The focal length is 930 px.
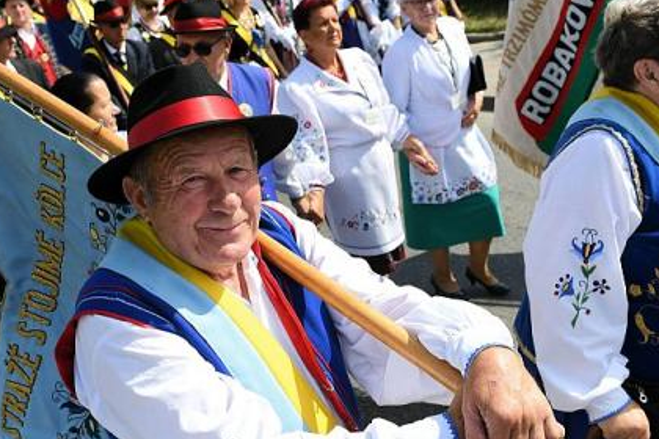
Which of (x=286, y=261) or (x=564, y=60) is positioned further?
(x=564, y=60)

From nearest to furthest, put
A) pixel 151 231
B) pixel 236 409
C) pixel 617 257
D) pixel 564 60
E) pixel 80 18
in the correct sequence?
pixel 236 409 < pixel 151 231 < pixel 617 257 < pixel 564 60 < pixel 80 18

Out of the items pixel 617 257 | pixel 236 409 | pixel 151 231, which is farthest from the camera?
pixel 617 257

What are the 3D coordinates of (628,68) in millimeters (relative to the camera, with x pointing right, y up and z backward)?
(812, 411, -2528)

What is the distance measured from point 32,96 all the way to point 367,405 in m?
2.98

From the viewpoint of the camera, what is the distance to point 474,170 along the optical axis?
5922 millimetres

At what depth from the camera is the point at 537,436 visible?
158 centimetres

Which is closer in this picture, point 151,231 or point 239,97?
point 151,231

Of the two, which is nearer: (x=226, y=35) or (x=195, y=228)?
(x=195, y=228)

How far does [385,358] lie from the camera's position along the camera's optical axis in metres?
2.12

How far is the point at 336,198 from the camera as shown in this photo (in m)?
5.45

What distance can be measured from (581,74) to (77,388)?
139 inches

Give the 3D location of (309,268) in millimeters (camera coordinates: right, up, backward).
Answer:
(-42, -107, -2000)

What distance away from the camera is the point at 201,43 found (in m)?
4.89

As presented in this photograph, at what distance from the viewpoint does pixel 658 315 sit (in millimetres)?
2449

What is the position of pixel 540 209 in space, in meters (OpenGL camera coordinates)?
(0.57, 0.03, -2.51)

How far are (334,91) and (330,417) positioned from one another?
11.3ft

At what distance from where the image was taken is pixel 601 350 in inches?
94.3

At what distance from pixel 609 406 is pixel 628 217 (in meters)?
0.50

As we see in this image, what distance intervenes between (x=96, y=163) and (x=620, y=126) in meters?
1.34

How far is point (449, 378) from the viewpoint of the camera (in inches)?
69.4

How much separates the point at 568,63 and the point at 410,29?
4.76 ft

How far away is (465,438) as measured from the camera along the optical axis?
63.2 inches
